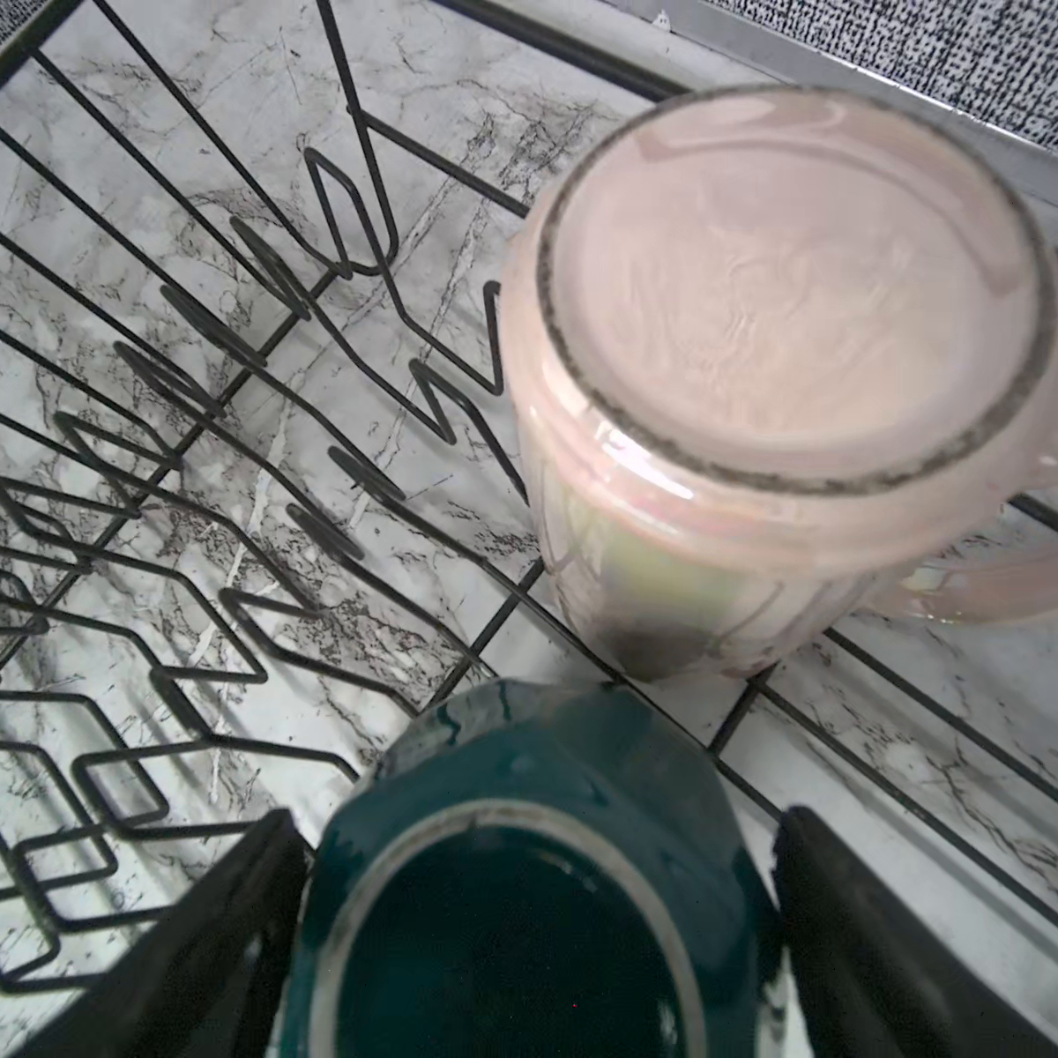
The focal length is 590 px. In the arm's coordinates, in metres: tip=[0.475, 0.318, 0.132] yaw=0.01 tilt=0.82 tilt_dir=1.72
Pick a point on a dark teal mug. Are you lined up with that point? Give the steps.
Dark teal mug: at (516, 917)
Going straight down, the gripper lands at: (539, 851)
Offset right in the image ≈ 0.001 m
Offset up in the image ≈ -0.004 m
Image right, in the arm's axes = (cos(yaw), sin(yaw)) = (cos(0.01), sin(0.01)) = (1.000, 0.010)
Image up, in the arm's axes = (-sin(yaw), cos(yaw)) = (-0.010, 1.000)
Move = offset right × image right + offset up × image up = 0.001 × (1.000, 0.010) + (-0.004) × (-0.010, 1.000) = (0.001, -0.004) m
Target = tip + move = (0.475, 0.318) + (0.001, -0.004) = (0.476, 0.314) m
Distance to move = √(0.001² + (-0.004)²) = 0.004 m
Lined up (within 0.02 m)? 0.004 < 0.02, so yes
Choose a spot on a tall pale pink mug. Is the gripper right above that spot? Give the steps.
Tall pale pink mug: at (764, 368)
Going straight down, the gripper lands at: (539, 851)
Offset right in the image ≈ 0.036 m
Offset up in the image ≈ 0.060 m
Image right, in the arm's axes = (cos(yaw), sin(yaw)) = (cos(0.01), sin(0.01)) = (1.000, 0.010)
Image up, in the arm's axes = (-sin(yaw), cos(yaw)) = (-0.010, 1.000)
Move = offset right × image right + offset up × image up = 0.036 × (1.000, 0.010) + 0.060 × (-0.010, 1.000) = (0.035, 0.060) m
Target = tip + move = (0.475, 0.318) + (0.035, 0.060) = (0.510, 0.378) m
Distance to move = √(0.035² + 0.060²) = 0.069 m
Lined up (within 0.02 m)? 0.069 ≥ 0.02, so no
